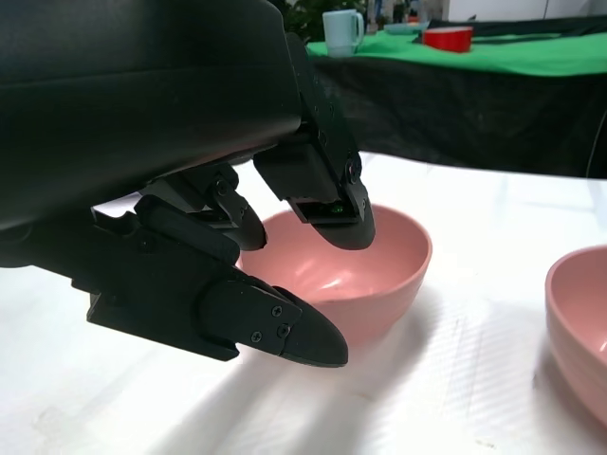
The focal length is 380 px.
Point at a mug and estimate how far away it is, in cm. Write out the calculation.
Position in the image: (341, 27)
Endpoints: (324, 35), (364, 31)
Apparent size = √((364 − 324)² + (35 − 31)²) = 40 px
Real size ≈ 8.7 cm
Depth = focal length × real size ÷ apparent size = 380 × 8.7 ÷ 40 = 82.6 cm
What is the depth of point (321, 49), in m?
0.86
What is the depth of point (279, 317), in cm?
10.5
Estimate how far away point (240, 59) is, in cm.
7.2
